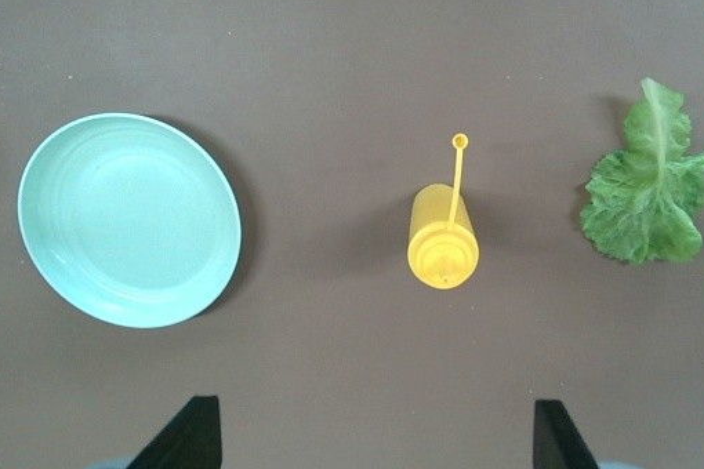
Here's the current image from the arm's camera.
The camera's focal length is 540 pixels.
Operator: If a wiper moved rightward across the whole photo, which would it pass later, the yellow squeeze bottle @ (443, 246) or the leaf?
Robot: The leaf
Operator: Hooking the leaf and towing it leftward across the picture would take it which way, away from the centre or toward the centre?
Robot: Toward the centre
